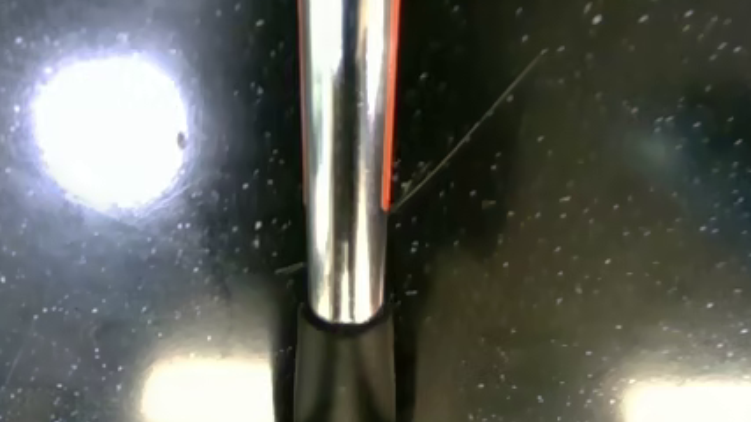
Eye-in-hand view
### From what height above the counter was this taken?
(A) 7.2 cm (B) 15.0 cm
A

